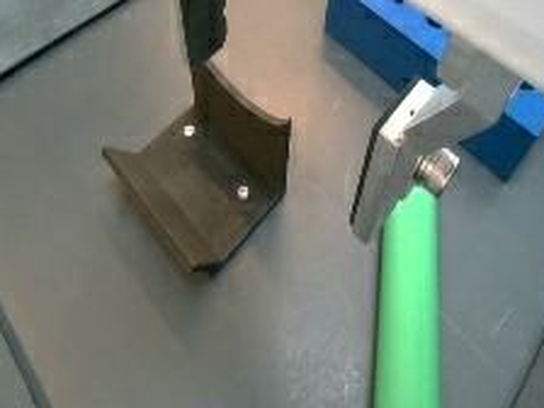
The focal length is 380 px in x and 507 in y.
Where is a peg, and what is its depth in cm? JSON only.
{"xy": [406, 333], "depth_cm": 26.1}
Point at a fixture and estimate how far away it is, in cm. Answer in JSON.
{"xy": [200, 180], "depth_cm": 34.3}
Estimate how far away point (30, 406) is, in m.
0.256
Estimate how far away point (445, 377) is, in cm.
27.7
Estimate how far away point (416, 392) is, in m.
0.244
